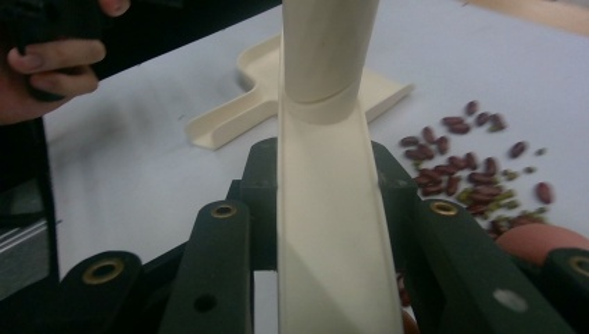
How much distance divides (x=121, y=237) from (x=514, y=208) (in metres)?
0.272

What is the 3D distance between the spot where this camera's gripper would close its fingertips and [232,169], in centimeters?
15.1

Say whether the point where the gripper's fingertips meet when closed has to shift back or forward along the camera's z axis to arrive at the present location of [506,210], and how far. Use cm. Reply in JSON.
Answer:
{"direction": "forward", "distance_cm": 7.8}

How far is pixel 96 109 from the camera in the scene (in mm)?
344

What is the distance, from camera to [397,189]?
7.9 cm

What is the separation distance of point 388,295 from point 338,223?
0.063 ft

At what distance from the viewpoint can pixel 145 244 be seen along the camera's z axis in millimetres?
217

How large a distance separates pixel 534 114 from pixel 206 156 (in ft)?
0.894

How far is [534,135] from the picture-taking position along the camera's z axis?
22.6 centimetres

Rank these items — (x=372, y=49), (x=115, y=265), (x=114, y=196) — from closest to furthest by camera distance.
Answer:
(x=115, y=265)
(x=114, y=196)
(x=372, y=49)

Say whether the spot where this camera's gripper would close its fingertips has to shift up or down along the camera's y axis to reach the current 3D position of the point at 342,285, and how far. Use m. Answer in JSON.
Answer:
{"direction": "down", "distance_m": 0.019}

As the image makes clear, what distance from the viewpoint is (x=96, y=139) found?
0.307 meters

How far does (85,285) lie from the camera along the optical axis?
5.4 centimetres

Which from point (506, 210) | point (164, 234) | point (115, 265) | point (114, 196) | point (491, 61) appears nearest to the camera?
point (115, 265)

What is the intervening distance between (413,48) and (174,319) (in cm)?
35.0

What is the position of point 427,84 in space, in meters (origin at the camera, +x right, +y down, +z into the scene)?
(0.125, -0.078, 0.283)

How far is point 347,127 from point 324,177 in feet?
0.066

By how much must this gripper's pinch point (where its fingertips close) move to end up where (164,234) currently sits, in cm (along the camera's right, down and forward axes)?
(-10.3, 4.3, 10.7)

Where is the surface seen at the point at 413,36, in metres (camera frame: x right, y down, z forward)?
(0.135, -0.147, 0.340)

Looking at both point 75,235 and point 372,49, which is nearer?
point 75,235

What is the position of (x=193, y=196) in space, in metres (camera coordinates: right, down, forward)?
(-0.079, 0.024, 0.239)

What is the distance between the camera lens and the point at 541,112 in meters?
0.241

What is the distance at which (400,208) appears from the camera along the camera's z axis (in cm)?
8.0

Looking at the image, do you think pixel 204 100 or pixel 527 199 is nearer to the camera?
pixel 527 199

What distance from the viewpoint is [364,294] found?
0.064 meters

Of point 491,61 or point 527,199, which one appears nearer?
point 527,199

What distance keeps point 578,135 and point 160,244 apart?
0.314 metres
